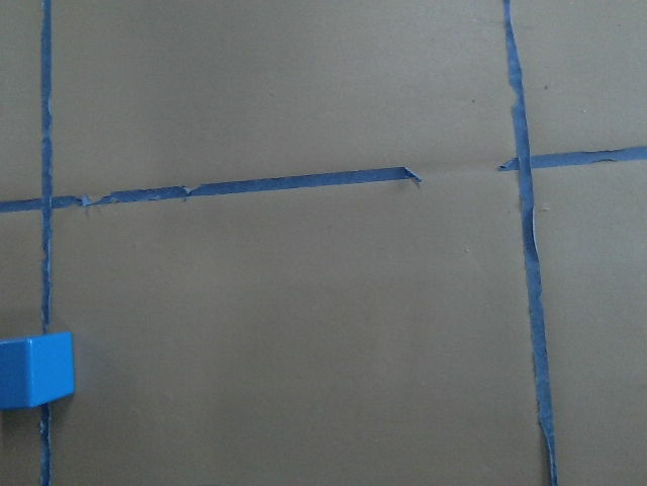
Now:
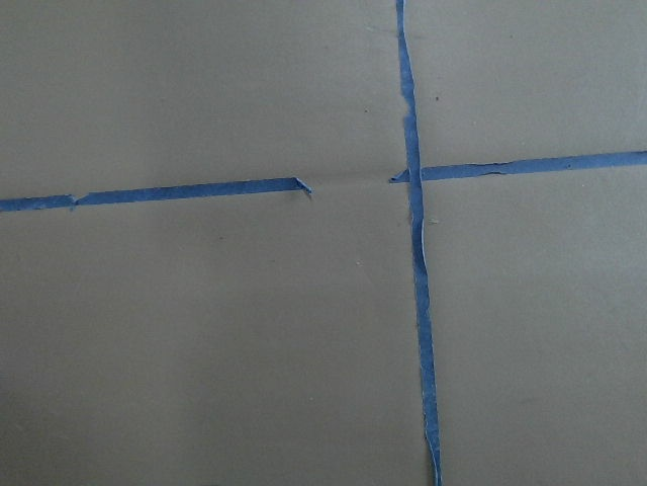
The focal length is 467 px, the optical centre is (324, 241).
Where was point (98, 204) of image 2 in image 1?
[210, 194]
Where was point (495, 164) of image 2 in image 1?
[607, 152]
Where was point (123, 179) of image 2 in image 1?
[235, 170]
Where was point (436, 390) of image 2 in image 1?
[549, 376]
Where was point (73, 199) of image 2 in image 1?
[186, 191]
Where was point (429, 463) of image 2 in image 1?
[543, 448]
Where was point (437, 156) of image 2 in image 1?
[546, 144]
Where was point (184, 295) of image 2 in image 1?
[295, 282]
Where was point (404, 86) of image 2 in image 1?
[512, 76]
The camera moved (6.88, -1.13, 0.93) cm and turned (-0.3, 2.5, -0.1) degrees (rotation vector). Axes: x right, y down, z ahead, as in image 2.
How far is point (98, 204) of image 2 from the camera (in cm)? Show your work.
Same point in image 1: (210, 194)
Lens distortion: small
With the camera's turn undone = (210, 194) rotated by (0.3, -2.5, 0.1) degrees = (188, 191)
Shift in x = 188 − 98 = 90 px
Pixels from centre = 188 − 324 = -136 px
Depth = (focal length × move right − pixels from centre × move ahead) / shift = (467 × 6.88 − (-136) × 0.93) / 90 = (3212.96 − (-126.48)) / 90 = 3339.44 / 90 = 37.1 cm
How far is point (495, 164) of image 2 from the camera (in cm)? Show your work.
Same point in image 1: (607, 152)
Lens distortion: small
With the camera's turn undone = (607, 152) rotated by (0.3, -2.5, 0.1) degrees = (580, 152)
Shift in x = 580 − 495 = 85 px
Pixels from centre = 580 − 324 = 256 px
Depth = (focal length × move right − pixels from centre × move ahead) / shift = (467 × 6.88 − 256 × 0.93) / 85 = (3212.96 − 238.08) / 85 = 2974.88 / 85 = 35.0 cm
